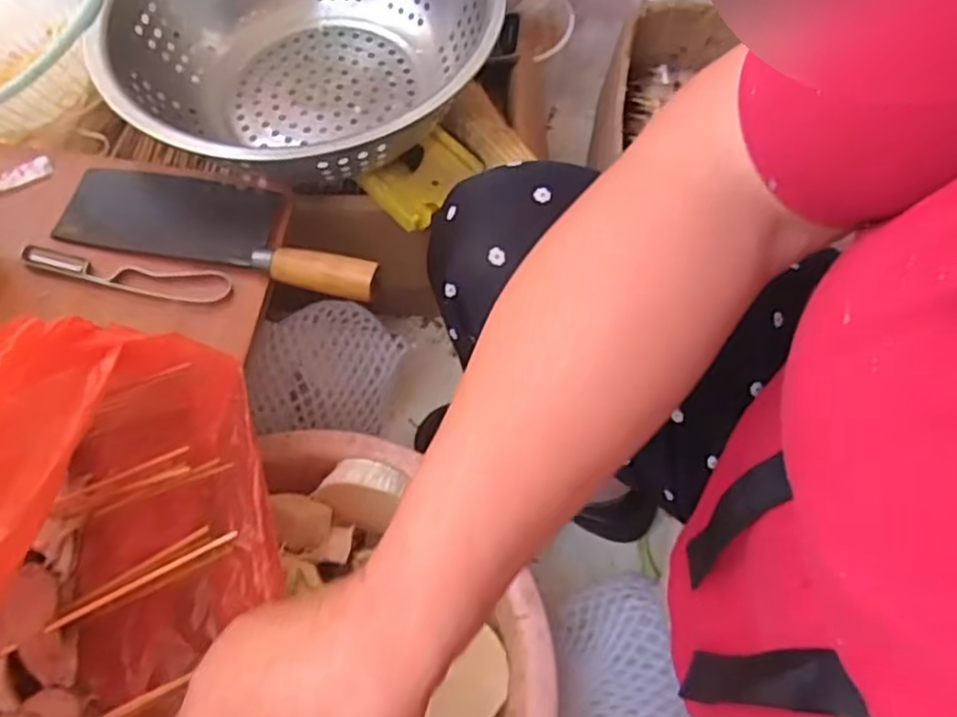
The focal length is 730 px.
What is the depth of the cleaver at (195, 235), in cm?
60.1
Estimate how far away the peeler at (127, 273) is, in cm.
57.3
